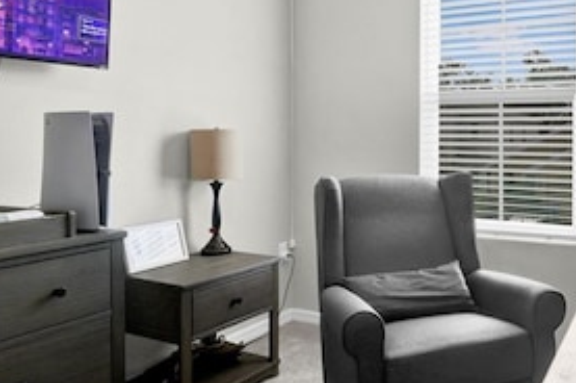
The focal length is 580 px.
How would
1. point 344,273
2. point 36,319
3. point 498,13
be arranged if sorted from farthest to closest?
point 498,13, point 344,273, point 36,319

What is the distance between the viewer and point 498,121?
300 cm

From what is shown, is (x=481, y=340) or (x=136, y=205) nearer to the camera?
(x=481, y=340)

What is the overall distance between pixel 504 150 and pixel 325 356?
1448 millimetres

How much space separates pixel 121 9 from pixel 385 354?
1.94m

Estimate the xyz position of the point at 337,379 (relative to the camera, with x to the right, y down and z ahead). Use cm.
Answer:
(21, 70, 225)

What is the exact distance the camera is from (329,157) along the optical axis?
363 cm

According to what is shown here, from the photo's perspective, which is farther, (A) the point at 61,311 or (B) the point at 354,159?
(B) the point at 354,159

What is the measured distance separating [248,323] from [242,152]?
962mm

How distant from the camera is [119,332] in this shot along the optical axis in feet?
7.22

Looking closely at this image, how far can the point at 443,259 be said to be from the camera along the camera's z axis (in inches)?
99.7

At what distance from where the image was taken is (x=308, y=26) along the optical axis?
144 inches

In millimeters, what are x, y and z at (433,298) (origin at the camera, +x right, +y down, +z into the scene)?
(602, 435, 2324)

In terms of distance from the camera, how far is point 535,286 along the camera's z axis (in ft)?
6.87

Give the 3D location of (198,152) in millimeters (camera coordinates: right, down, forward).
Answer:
(-404, -200, 3068)

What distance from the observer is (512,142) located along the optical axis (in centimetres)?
295

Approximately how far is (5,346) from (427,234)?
5.10 ft

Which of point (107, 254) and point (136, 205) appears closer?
point (107, 254)

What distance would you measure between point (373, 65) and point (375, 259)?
1.37 meters

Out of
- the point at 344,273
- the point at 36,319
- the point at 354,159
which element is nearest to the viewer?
the point at 36,319

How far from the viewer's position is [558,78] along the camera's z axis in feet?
9.01

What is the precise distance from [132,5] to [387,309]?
181 centimetres

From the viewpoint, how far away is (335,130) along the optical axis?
3.60 meters
